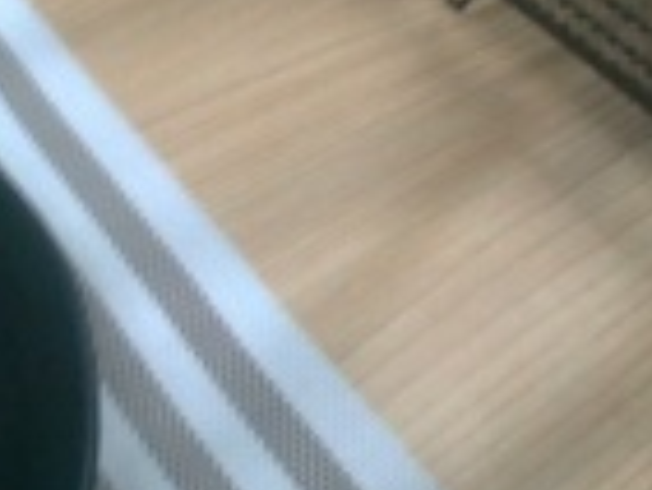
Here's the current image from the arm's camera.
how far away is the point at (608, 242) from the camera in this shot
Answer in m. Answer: Around 0.277 meters.
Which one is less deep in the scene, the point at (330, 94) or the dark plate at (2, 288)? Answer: That would be the dark plate at (2, 288).
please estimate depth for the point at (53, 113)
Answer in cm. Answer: About 29.8 centimeters from the camera.
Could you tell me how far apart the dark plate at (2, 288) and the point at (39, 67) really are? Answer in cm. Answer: Approximately 9.4 centimeters.
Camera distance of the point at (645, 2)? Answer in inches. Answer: Approximately 13.0 inches.
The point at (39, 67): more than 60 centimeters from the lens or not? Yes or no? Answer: no
